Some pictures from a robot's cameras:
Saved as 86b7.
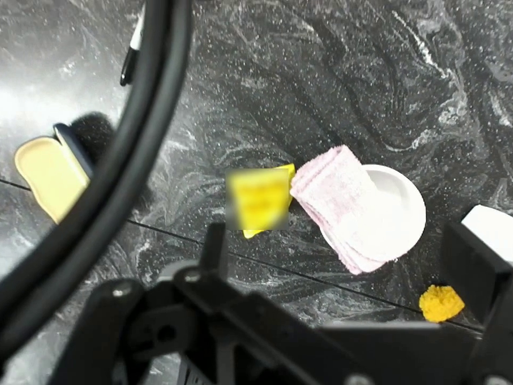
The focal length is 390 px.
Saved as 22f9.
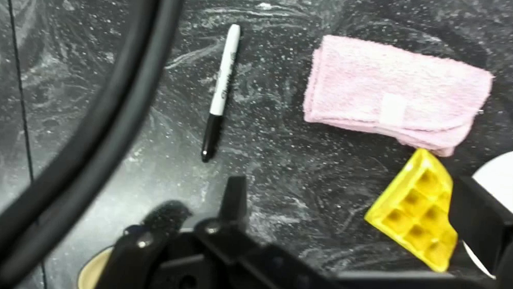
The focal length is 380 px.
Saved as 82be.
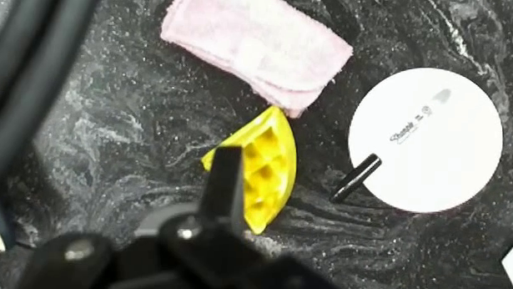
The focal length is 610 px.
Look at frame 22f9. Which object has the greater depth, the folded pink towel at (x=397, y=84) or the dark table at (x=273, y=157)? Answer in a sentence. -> The farther one is the dark table.
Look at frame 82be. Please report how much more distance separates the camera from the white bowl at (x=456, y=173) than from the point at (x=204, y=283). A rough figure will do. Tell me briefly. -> by 375mm
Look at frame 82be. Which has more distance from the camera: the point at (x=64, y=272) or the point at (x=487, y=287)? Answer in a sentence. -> That's the point at (x=487, y=287).
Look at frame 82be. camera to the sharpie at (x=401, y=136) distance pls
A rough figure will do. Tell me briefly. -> Estimated at 486mm.
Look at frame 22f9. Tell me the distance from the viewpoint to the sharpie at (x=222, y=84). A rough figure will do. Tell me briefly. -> 364mm from the camera.
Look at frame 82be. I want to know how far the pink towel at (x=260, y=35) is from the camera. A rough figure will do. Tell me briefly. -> Depth: 493mm.
